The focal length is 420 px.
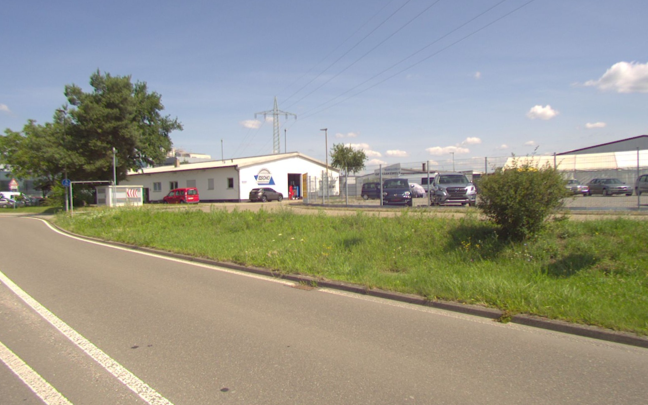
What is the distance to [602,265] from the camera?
20.5ft

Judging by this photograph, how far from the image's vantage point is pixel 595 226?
7408mm

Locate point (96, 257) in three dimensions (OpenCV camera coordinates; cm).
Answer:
(-579, 136, 1044)

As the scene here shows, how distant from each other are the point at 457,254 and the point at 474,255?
0.94 feet

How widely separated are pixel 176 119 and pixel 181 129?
1130mm

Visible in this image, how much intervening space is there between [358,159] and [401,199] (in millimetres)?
37116

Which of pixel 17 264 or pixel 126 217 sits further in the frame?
pixel 126 217

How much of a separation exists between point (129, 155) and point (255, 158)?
22829mm

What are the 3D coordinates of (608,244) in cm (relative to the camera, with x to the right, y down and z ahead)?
(454, 65, 684)

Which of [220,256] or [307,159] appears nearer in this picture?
[220,256]

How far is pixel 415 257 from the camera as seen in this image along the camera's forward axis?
786 cm

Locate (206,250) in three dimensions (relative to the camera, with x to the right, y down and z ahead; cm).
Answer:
(-278, 110, 978)

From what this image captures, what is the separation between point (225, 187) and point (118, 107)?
1655cm

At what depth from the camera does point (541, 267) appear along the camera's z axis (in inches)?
253

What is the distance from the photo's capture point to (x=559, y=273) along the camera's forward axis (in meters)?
6.17

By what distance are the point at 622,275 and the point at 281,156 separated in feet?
156

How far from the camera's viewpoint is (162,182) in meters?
55.3

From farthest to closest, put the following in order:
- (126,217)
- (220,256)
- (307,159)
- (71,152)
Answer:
(307,159) → (71,152) → (126,217) → (220,256)

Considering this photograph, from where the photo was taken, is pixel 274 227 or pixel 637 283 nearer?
pixel 637 283

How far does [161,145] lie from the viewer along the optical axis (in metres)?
41.5

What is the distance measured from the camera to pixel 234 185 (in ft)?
154

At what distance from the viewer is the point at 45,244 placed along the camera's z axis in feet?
44.8

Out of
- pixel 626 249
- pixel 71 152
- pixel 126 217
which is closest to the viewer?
pixel 626 249
